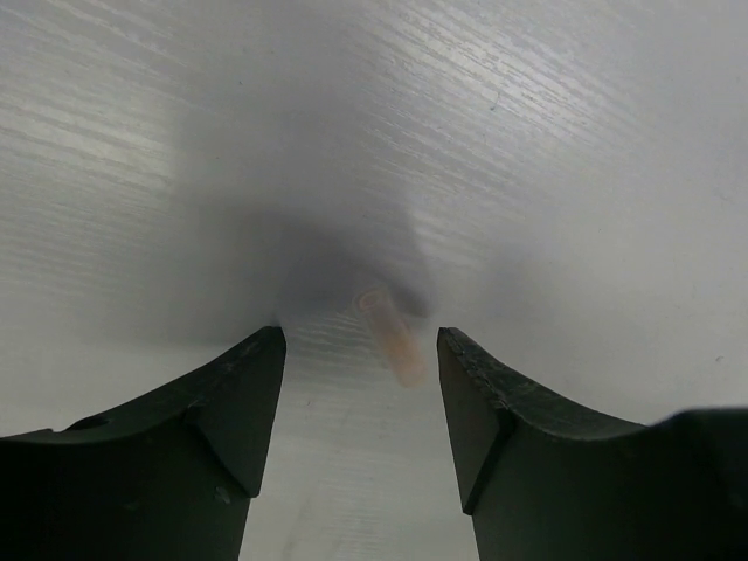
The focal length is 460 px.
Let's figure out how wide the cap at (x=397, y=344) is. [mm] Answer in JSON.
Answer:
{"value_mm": 13}
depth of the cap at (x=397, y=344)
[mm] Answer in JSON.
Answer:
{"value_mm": 161}
